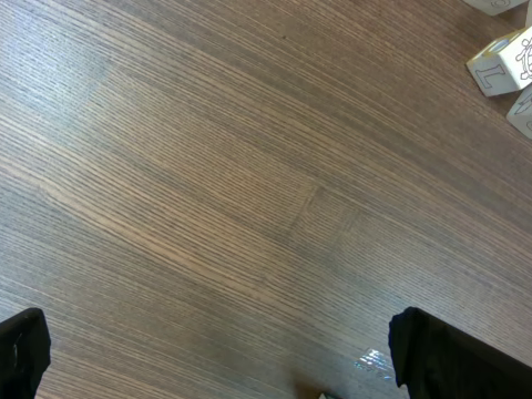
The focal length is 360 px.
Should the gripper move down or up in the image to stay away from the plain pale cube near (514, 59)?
down

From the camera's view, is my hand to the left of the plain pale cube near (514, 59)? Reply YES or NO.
YES

